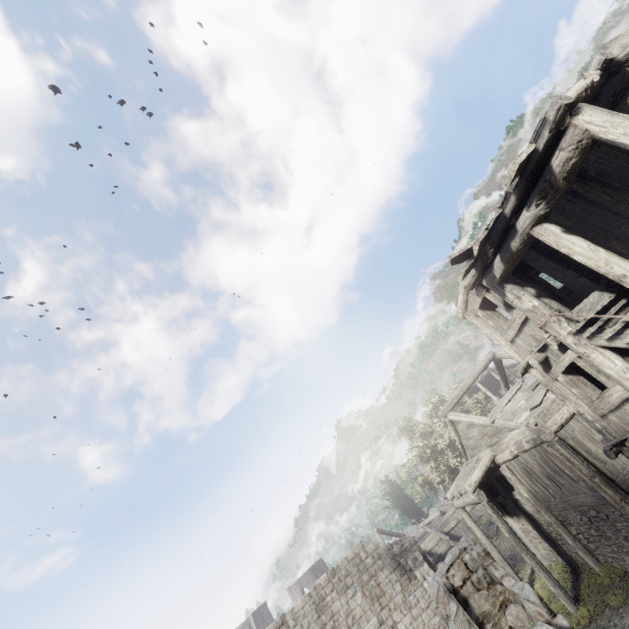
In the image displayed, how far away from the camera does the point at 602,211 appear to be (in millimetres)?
7828

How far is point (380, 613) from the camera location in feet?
54.1

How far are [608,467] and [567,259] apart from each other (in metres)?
8.03

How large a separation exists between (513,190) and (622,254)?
3871mm

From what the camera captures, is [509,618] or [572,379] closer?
[509,618]

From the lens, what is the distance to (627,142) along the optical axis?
16.9ft

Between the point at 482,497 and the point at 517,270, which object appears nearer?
the point at 517,270

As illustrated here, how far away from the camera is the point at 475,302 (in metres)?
10.3

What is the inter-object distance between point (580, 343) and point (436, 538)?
29352 millimetres

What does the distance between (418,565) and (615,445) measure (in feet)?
41.2

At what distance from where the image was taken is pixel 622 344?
7004 millimetres

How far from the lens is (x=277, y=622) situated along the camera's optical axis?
54.9 feet

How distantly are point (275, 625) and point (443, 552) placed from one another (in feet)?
54.7

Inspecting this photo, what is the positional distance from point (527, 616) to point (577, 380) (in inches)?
238

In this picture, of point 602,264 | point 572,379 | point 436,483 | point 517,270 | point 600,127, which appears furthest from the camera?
point 436,483

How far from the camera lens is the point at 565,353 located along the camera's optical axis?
8461 millimetres

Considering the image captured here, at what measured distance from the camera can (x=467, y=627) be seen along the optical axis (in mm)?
5562

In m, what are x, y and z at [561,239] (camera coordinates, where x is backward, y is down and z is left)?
(-6.87, -1.64, -5.40)

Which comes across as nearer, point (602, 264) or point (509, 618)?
point (509, 618)

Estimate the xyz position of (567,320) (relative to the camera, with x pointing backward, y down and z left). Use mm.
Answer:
(-8078, 164, -6500)

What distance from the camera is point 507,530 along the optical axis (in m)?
14.3

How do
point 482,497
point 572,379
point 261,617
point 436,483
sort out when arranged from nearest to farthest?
point 572,379 < point 482,497 < point 436,483 < point 261,617

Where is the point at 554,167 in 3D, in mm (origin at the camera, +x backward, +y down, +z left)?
(-6176, -2885, -4719)
